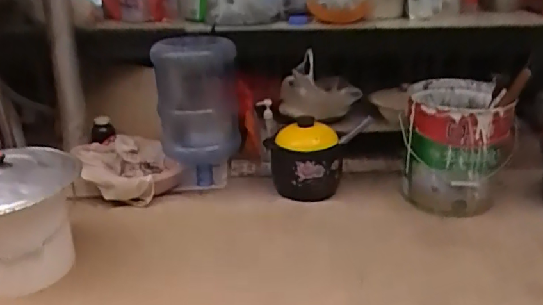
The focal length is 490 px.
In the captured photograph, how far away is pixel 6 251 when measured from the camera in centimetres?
110.3

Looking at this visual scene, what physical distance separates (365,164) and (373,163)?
3.6 centimetres

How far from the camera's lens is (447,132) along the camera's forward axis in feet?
4.395

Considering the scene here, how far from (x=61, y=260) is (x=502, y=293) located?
1021mm

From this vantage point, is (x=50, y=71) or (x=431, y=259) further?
(x=50, y=71)

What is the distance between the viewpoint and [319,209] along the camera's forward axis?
149.7 centimetres

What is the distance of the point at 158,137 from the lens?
172.0 centimetres

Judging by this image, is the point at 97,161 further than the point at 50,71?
No

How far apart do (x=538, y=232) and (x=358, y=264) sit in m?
0.493

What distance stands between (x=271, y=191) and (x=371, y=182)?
1.082 feet

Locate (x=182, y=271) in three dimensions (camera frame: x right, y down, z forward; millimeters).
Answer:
(-213, 283, 1171)

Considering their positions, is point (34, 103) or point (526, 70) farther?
point (34, 103)

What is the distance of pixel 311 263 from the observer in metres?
1.338

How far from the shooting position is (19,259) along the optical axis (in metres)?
1.112

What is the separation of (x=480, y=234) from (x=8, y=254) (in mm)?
1149

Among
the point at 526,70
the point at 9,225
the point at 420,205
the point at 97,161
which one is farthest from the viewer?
the point at 97,161

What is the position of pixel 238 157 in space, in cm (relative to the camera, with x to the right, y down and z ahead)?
(-12.7, 1.9, 189.8)

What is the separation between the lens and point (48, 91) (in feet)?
6.067

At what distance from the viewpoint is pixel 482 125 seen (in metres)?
1.301

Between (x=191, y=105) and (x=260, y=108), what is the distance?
0.794ft

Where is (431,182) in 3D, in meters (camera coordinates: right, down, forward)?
(0.455, 0.085, 1.402)

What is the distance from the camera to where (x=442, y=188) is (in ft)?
4.553

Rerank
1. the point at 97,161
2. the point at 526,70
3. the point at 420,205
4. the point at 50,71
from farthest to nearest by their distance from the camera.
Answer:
1. the point at 50,71
2. the point at 97,161
3. the point at 420,205
4. the point at 526,70
